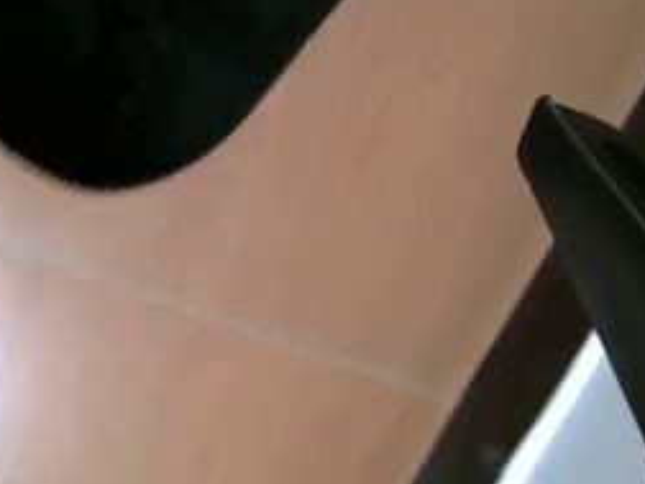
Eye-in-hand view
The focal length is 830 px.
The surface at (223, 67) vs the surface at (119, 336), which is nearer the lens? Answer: surface at (223, 67)
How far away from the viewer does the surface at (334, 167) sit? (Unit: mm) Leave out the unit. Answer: 686
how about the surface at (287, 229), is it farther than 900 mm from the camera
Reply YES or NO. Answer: NO
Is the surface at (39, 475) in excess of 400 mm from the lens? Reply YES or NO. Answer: YES
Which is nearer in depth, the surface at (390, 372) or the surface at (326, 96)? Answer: surface at (326, 96)
